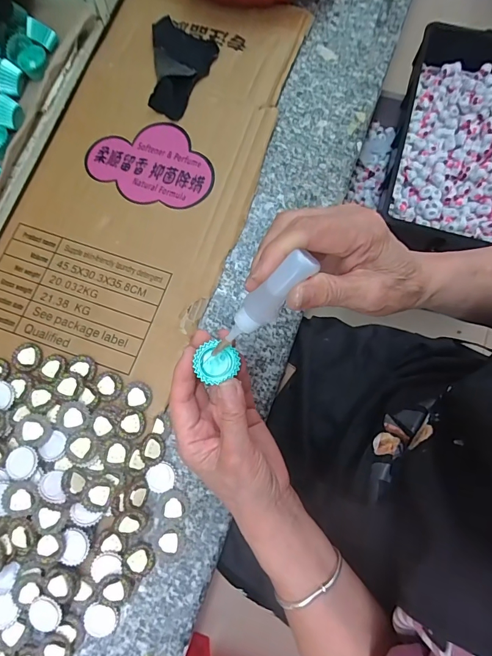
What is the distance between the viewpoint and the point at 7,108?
398 mm

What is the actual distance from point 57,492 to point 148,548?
9.3 cm

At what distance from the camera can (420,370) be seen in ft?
1.49

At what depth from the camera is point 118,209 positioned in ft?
1.37

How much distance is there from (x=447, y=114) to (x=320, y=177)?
62.5 centimetres

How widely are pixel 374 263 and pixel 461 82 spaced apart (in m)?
0.92

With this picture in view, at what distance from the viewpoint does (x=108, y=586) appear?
307mm

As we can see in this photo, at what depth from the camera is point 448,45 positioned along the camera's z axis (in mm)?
888

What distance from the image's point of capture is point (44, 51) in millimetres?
425

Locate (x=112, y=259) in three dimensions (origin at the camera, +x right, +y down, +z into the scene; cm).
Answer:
(-14.0, -7.0, 39.9)

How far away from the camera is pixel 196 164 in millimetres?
431

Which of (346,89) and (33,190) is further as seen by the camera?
(346,89)

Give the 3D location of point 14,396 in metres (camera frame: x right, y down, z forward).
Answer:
(-0.212, 0.063, 0.339)

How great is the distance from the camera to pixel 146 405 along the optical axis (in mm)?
350

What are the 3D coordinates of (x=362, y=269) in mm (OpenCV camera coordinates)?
(71, -36, 249)

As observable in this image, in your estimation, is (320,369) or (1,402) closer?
(1,402)

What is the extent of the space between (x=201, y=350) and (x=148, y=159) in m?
0.26

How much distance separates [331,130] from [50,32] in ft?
1.06

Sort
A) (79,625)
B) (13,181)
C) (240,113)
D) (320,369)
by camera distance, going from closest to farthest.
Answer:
(79,625)
(13,181)
(240,113)
(320,369)

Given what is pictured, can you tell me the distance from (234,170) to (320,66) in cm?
18.1

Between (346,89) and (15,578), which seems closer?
(15,578)

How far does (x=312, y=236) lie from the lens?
0.748 ft

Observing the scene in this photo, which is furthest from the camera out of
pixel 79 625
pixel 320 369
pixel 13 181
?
pixel 320 369
